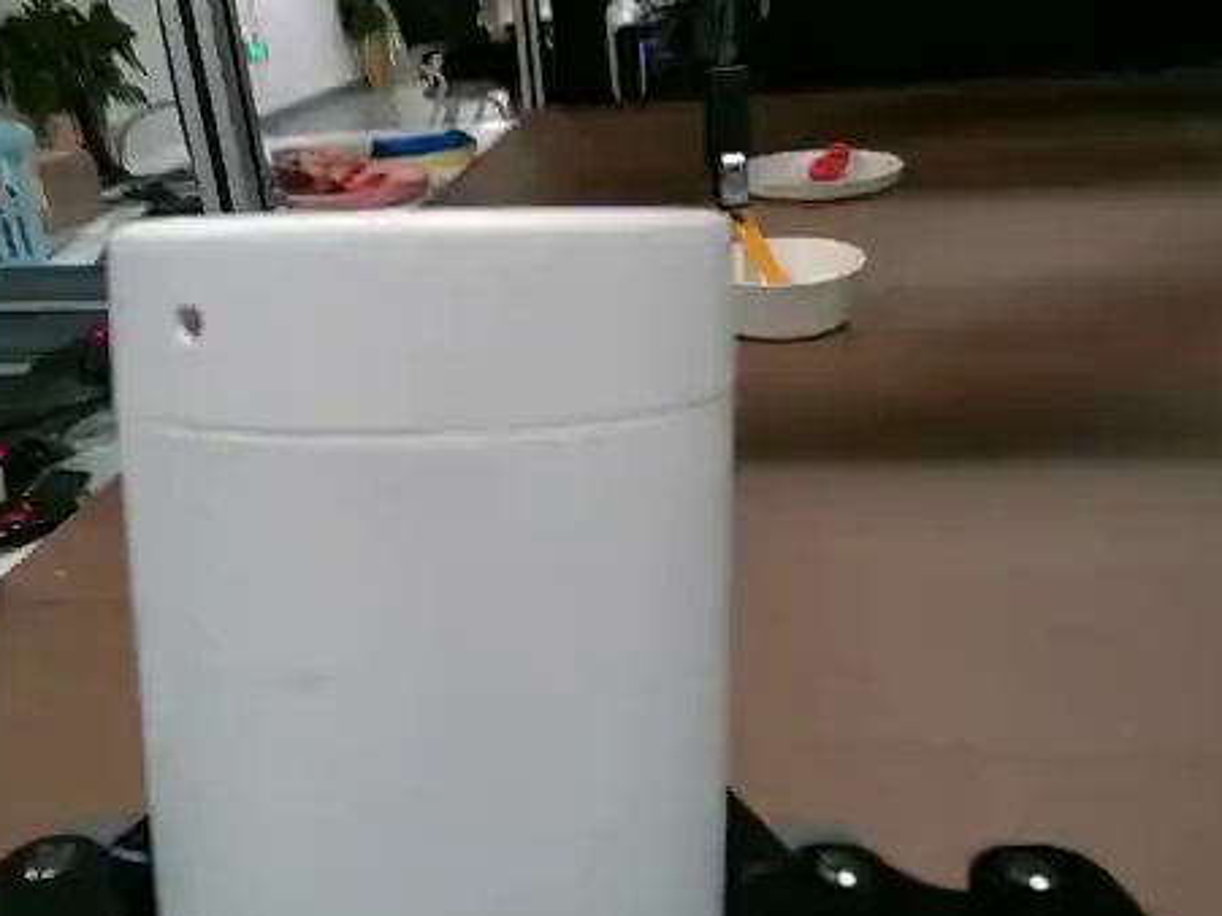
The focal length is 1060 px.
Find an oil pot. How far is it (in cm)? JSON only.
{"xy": [426, 608], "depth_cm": 8.3}
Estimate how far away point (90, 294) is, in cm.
84.6
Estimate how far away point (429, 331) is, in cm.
7.9
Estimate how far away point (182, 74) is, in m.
0.741
